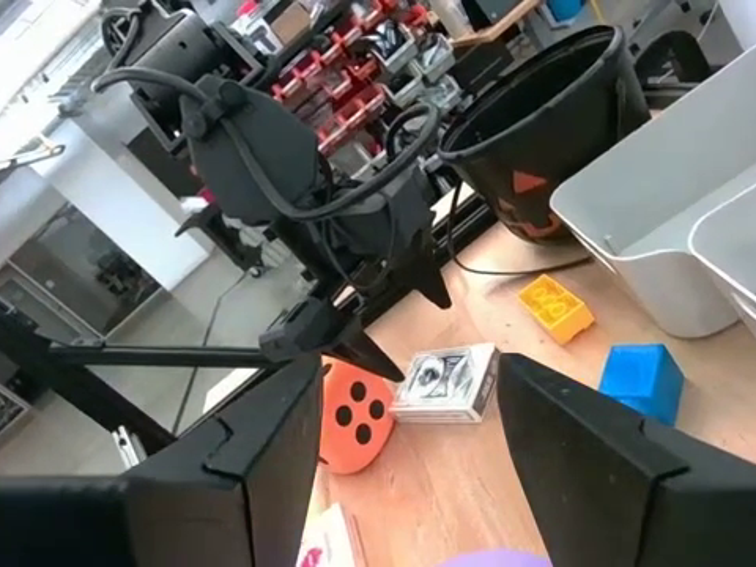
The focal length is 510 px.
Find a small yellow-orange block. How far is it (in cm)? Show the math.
Location: (563, 314)
Edge pixels: (540, 322), (569, 293)
Apparent span = sqrt((569 - 540)^2 + (322 - 293)^2) = 41 px
True span ≈ 3.1 cm
Distance from the camera = focal length * true span / apparent span = 510 * 3.1 / 41 = 38.6 cm
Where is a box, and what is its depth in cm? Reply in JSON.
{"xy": [443, 394], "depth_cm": 41.5}
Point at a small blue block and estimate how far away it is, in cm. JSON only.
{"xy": [643, 375], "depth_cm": 28.5}
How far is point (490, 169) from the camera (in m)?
0.431
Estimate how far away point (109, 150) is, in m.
4.659
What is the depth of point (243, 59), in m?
0.321
